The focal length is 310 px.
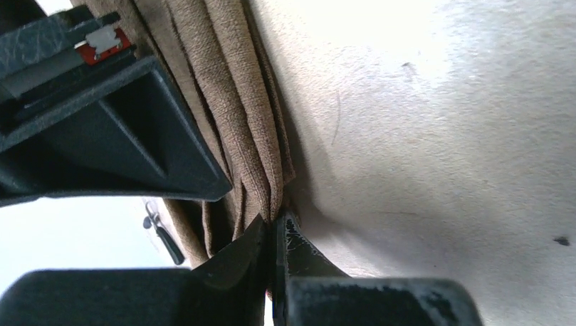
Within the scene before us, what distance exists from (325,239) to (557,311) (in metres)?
0.088

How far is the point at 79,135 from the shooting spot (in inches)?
4.63

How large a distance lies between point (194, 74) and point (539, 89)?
0.444 feet

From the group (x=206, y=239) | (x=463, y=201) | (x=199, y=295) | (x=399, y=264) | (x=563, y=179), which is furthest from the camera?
(x=206, y=239)

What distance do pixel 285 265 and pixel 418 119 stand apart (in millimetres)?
57

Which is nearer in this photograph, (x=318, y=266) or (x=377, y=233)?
(x=318, y=266)

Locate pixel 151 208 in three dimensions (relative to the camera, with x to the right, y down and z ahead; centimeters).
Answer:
(-19.2, 6.5, 43.1)

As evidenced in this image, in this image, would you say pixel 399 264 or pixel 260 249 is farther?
pixel 399 264

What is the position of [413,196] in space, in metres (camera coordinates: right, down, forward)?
(0.042, 0.011, 0.102)

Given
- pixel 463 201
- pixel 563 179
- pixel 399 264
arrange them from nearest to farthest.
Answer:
1. pixel 563 179
2. pixel 463 201
3. pixel 399 264

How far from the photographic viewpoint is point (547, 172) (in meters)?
0.071

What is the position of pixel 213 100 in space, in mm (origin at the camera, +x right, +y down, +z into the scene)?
(-33, -28, 137)

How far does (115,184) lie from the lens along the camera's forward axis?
12.9cm

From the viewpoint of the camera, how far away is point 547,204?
2.90 inches

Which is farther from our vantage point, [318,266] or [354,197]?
[354,197]

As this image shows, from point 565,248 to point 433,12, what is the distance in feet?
0.222

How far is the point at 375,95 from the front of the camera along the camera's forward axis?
0.096 meters

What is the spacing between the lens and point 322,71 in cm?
10.7

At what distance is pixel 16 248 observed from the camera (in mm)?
541

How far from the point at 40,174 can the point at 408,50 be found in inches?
5.18

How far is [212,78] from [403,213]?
95 millimetres

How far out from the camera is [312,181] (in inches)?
5.44

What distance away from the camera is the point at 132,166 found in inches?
5.21
